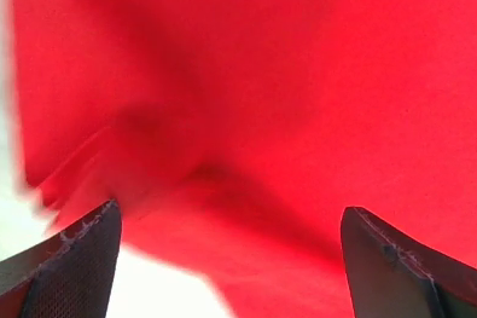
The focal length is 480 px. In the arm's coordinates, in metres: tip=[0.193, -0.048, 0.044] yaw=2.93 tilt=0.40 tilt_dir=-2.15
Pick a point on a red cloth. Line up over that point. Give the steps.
Red cloth: pixel (259, 51)
Where the gripper would land: (221, 168)
Offset right in the picture: about 0.013 m
Offset up in the picture: about 0.044 m
Picture right, in the arm's axes = (cos(yaw), sin(yaw)) = (cos(2.93), sin(2.93)) = (-0.978, 0.210)
Picture up, in the arm's axes = (-sin(yaw), cos(yaw)) = (-0.210, -0.978)
Move = offset right * picture right + offset up * picture up = 0.013 * (-0.978, 0.210) + 0.044 * (-0.210, -0.978) = (-0.022, -0.040) m
Goal = tip + move = (0.193, -0.048) + (-0.022, -0.040) = (0.171, -0.088) m
Length of the move = sqrt((-0.022)^2 + (-0.040)^2) = 0.046 m
Already lined up (within 0.02 m)? 0.046 >= 0.02, so no
